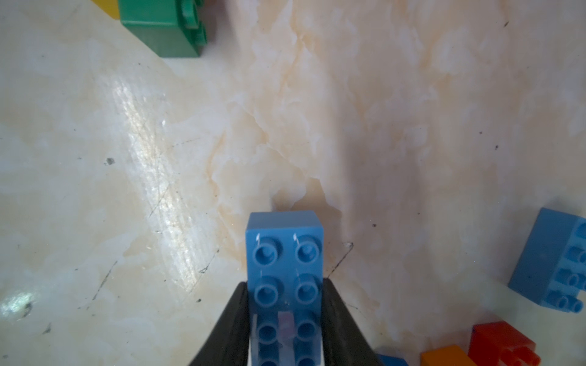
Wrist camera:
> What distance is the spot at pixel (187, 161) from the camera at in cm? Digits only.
11.1
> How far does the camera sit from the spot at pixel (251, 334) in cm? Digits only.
7.3
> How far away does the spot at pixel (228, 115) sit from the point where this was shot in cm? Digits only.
11.1
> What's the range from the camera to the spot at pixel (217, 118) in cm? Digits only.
11.0
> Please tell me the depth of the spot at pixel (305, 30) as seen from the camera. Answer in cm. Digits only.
11.0
